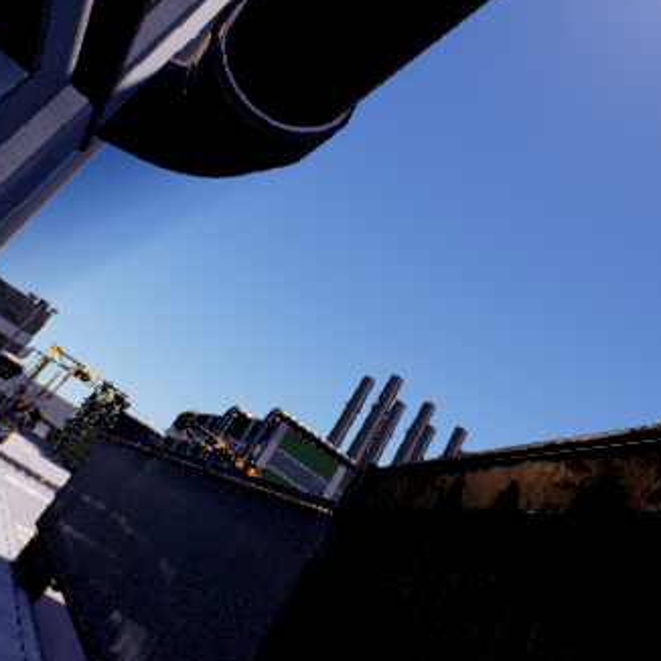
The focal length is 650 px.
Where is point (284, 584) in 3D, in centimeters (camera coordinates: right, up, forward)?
(-38, -238, 669)

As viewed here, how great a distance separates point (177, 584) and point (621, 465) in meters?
8.63

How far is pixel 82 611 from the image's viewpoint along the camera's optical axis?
36.7ft

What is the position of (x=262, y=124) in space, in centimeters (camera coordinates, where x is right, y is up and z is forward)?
(-47, 151, 461)

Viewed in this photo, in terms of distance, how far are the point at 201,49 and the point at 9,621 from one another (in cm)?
1242

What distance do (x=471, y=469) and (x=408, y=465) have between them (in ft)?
1.36

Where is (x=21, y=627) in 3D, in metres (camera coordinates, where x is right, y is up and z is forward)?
(-5.57, -5.33, 13.49)

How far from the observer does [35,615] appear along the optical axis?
52.5 feet

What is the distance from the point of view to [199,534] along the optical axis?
9.28 m

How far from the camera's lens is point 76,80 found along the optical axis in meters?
4.52

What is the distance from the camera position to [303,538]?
22.8 ft

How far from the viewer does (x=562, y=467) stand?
3.81 ft

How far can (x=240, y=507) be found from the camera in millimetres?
8749

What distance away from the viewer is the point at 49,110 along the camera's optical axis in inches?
180

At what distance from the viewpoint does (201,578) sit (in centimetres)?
834
